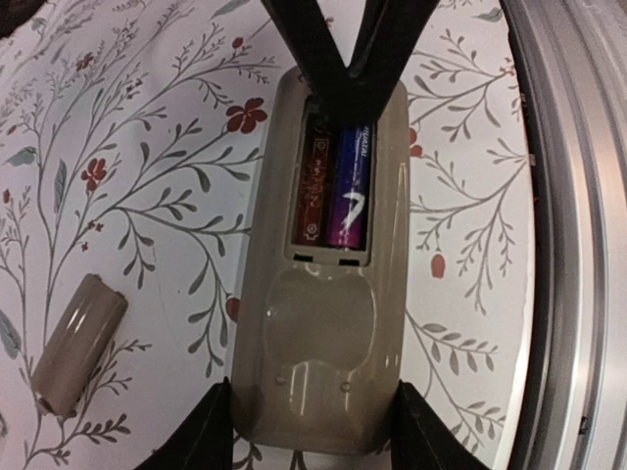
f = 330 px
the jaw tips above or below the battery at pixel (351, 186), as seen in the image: below
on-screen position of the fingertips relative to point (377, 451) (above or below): above
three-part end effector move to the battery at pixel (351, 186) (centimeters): 1.1 to the right, 5.7 up, 3.0 forward
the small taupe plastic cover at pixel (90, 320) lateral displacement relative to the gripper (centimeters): 8.3 to the left
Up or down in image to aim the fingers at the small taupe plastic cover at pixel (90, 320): up
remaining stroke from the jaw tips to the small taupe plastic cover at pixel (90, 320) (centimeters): 1.7
